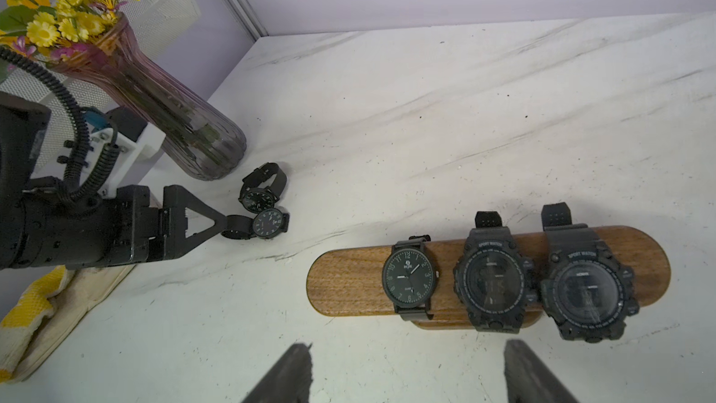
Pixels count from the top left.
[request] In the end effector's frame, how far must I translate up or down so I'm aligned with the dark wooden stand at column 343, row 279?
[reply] Down by 8.5 centimeters
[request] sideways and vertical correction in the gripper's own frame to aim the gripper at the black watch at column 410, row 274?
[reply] Right by 0.4 centimeters, down by 6.7 centimeters
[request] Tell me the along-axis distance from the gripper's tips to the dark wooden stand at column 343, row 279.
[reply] Around 12.4 centimeters
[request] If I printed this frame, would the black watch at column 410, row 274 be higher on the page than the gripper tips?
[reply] Yes
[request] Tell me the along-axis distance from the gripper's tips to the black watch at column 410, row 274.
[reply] Around 11.0 centimeters
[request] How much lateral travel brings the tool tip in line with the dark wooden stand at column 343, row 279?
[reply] Left by 4.9 centimeters
